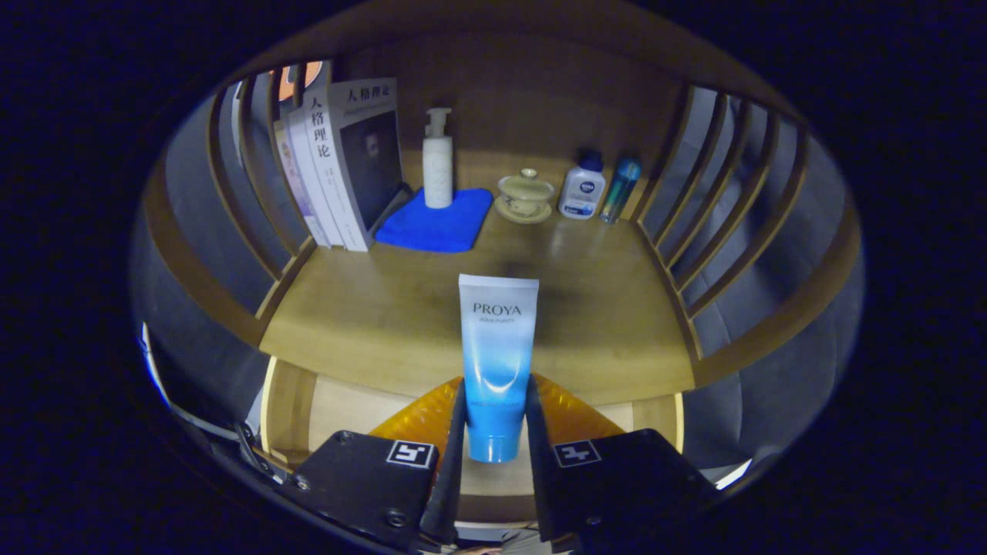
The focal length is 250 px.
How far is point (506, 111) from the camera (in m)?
0.246
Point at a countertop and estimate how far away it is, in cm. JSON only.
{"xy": [385, 308], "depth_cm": 23.2}
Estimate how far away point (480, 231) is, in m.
0.324
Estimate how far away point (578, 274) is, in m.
0.288
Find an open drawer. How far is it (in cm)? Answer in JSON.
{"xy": [355, 404], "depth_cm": 25.2}
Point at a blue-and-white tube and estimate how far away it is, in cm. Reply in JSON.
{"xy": [497, 363], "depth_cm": 11.9}
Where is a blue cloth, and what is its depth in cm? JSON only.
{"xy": [438, 219], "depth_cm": 30.8}
